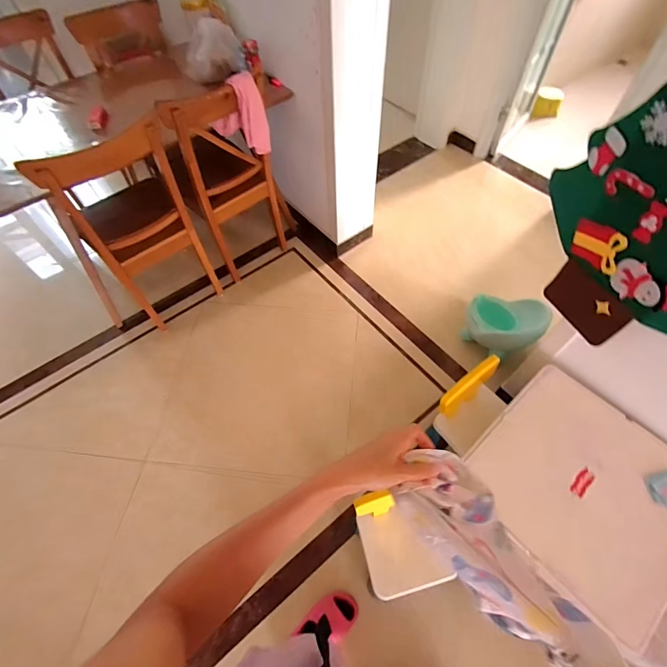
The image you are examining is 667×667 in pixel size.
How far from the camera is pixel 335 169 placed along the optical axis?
64.21 inches

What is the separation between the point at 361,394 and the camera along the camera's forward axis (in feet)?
5.527

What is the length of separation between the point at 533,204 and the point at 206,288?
6.636 feet

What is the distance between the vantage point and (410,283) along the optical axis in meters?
2.099

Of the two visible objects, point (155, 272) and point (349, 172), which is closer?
point (349, 172)

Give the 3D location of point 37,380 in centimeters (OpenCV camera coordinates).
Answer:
(-145.0, 23.2, 178.8)

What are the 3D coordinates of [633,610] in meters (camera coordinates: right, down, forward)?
(0.706, 0.651, 0.857)

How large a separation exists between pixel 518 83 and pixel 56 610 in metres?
3.647

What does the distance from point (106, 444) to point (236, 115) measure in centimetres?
149.9

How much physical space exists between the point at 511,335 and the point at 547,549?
895 millimetres

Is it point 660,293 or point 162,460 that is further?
point 162,460

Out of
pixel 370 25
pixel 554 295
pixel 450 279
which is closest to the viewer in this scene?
pixel 554 295

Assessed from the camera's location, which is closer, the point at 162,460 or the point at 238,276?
the point at 162,460

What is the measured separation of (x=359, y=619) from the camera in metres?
1.174

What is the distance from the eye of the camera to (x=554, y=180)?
101.6 centimetres

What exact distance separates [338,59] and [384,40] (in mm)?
189

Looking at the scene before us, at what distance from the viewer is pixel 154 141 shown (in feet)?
3.939

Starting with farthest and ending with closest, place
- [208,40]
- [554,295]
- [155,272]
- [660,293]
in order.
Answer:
[155,272] > [208,40] > [554,295] > [660,293]

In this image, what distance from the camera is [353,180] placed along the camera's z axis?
5.717 feet

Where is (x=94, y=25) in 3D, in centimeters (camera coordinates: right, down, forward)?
(-110.1, -142.4, 168.3)

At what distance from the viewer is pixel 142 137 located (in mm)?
1178

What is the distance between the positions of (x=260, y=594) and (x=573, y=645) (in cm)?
112.5

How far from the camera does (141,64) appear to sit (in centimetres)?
184.3
